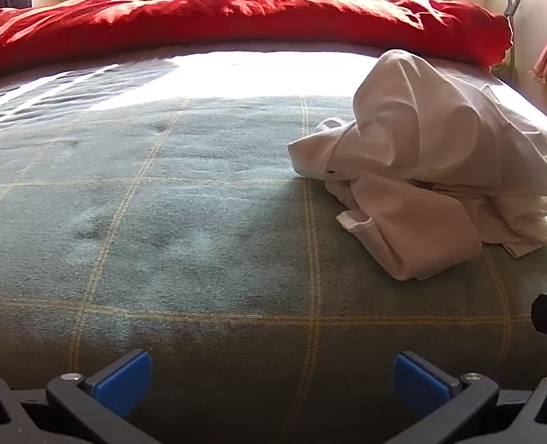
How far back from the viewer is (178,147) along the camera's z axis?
0.393 meters

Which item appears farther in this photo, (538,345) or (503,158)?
(503,158)

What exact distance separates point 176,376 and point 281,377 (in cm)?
6.8

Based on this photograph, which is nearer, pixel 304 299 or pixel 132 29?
pixel 304 299

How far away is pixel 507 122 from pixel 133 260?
32.6 centimetres

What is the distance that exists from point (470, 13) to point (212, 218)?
104.2 centimetres

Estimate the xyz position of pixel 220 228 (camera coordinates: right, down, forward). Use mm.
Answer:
(-41, 5, 292)

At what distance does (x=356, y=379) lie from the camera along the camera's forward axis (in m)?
0.226

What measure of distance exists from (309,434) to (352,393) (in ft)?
0.149

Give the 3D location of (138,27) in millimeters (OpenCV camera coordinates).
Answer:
(-319, -478, 767)

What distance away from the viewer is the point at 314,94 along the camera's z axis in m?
0.528

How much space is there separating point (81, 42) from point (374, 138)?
0.831m

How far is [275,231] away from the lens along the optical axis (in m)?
0.290

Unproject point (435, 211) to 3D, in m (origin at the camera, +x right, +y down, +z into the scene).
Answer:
(0.121, -0.010, 0.262)

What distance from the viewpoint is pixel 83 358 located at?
0.213 m

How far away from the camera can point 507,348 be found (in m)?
0.238

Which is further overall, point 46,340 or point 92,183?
point 92,183

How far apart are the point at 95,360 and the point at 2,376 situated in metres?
0.086

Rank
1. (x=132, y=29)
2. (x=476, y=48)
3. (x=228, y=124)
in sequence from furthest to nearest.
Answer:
1. (x=476, y=48)
2. (x=132, y=29)
3. (x=228, y=124)

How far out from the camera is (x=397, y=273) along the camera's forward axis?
24.8 centimetres

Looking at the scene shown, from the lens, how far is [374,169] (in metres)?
0.284

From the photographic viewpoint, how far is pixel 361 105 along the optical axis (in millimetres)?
297

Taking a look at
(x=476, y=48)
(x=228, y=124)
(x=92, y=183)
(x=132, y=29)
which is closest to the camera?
(x=92, y=183)
